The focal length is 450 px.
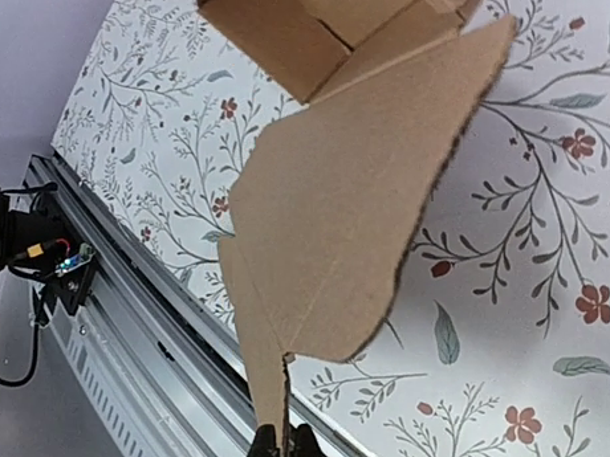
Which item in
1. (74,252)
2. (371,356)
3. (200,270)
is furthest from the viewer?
(74,252)

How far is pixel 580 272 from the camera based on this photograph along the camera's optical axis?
177 mm

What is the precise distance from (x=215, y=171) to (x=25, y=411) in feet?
1.425

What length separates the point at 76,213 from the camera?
0.463 metres

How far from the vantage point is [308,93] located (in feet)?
0.821

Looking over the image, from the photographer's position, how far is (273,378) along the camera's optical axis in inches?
4.05

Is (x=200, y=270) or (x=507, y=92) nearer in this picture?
(x=507, y=92)

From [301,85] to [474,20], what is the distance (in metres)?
0.108

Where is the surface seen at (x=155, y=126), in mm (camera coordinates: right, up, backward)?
(-137, 93, -392)

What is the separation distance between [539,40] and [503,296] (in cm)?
13.3

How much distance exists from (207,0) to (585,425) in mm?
291

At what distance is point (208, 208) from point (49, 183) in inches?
12.33

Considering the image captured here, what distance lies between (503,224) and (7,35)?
63.3 cm

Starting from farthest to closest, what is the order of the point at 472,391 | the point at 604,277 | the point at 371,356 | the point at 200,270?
1. the point at 200,270
2. the point at 371,356
3. the point at 472,391
4. the point at 604,277

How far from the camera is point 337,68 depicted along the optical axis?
0.244 m

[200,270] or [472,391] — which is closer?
[472,391]

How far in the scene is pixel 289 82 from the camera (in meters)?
0.249

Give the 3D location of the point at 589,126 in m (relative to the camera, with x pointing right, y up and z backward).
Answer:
(0.136, 0.047, -0.182)

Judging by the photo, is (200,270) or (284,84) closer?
(284,84)

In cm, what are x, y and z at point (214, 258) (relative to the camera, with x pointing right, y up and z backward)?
(-6.4, -2.2, -31.4)

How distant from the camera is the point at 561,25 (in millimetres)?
194

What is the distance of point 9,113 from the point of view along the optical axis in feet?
1.776

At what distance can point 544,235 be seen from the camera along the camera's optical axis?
7.46 inches
